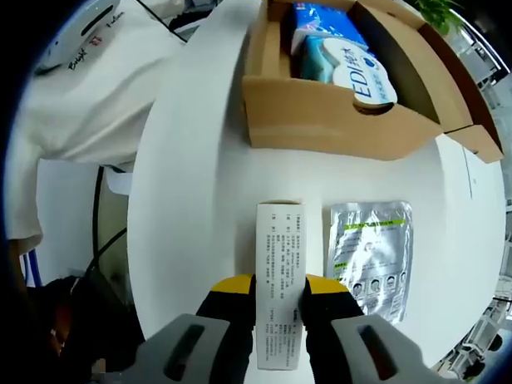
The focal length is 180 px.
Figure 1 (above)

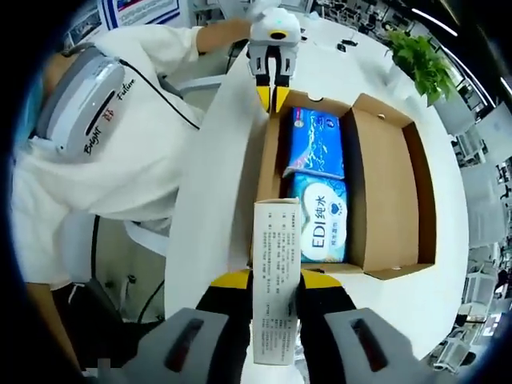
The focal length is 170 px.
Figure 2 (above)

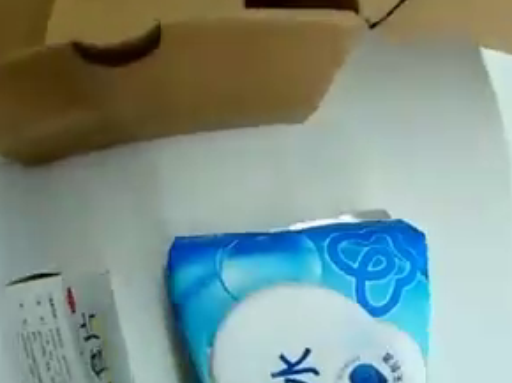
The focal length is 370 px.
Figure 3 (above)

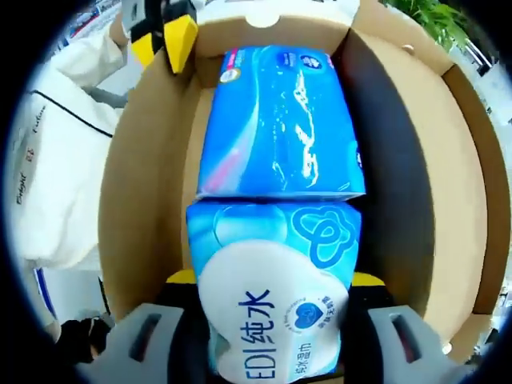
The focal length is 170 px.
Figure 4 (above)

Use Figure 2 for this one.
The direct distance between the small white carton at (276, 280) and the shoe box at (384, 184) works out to 0.24 meters.
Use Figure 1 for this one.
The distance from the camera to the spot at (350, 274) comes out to 0.14 meters.
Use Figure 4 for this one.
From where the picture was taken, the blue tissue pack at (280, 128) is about 0.09 meters away.
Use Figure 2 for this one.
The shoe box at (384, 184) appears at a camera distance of 0.23 meters.
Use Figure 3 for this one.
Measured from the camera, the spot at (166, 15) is 0.20 meters away.
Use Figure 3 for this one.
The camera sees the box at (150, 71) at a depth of 0.12 meters.
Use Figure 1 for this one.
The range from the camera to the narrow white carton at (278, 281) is 0.09 meters.
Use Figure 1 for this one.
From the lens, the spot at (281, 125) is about 0.12 meters away.
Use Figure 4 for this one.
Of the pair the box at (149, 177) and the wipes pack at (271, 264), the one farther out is the box.
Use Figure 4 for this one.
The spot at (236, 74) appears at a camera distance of 0.10 meters.
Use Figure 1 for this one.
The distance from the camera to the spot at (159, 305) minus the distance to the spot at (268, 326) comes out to 0.06 meters.
